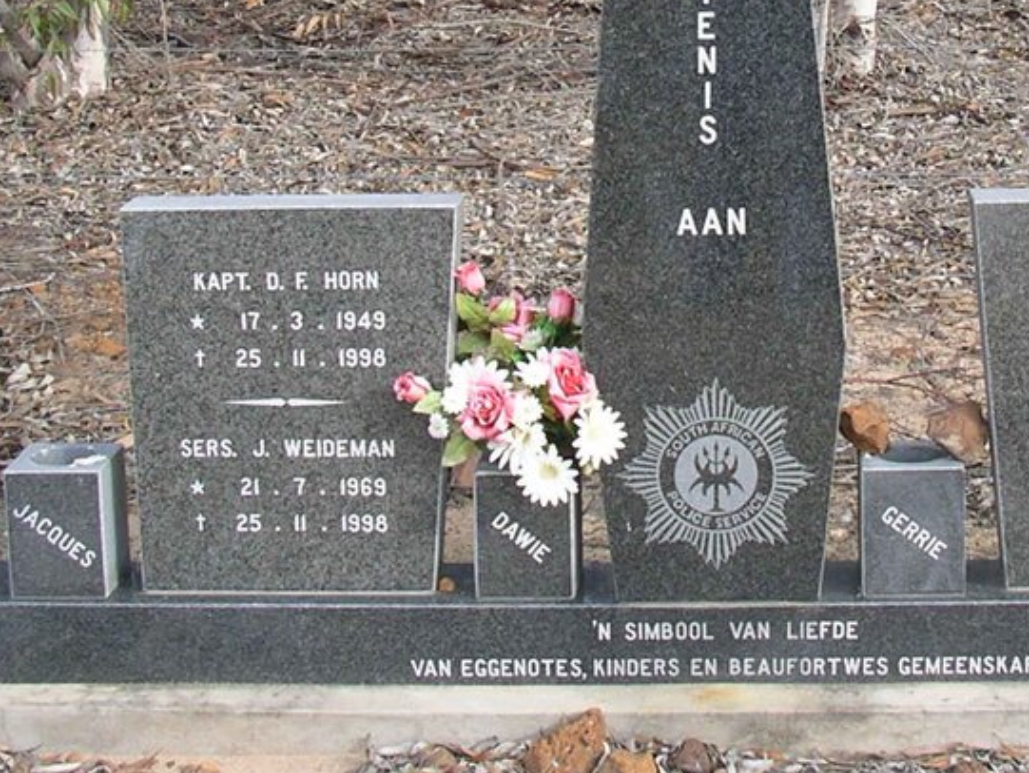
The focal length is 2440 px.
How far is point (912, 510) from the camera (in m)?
3.693
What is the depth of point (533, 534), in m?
3.640
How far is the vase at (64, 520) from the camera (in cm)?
384.9
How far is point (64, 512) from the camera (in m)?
3.774
